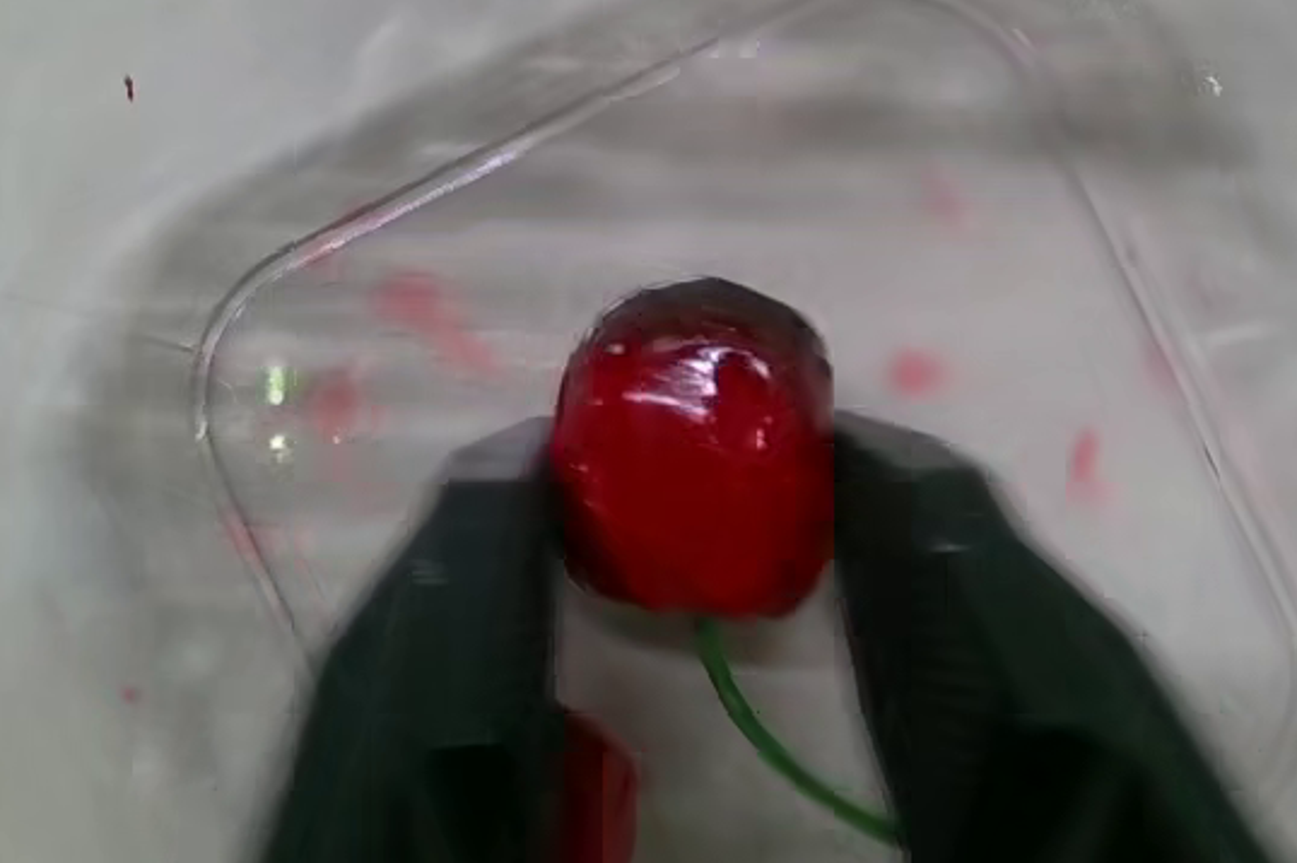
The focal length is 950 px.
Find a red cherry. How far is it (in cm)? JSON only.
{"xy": [695, 444], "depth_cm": 8.4}
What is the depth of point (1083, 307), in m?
0.12
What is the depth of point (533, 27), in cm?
11.7
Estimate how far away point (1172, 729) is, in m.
0.06
